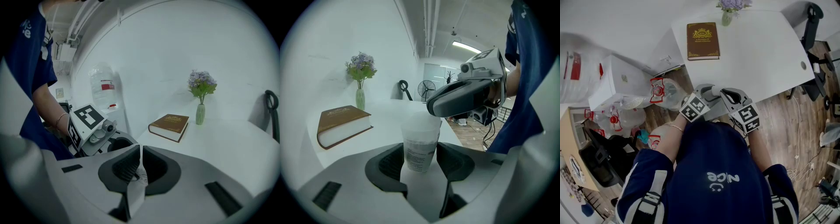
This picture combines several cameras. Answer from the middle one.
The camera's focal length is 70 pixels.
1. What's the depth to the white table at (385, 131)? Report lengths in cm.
19 centimeters
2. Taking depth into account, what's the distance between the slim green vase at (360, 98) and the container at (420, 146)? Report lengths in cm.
43 centimeters
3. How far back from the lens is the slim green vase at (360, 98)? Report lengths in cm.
30 centimeters
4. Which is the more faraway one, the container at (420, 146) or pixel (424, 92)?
Pixel (424, 92)
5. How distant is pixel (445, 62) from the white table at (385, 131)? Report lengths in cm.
397 centimeters
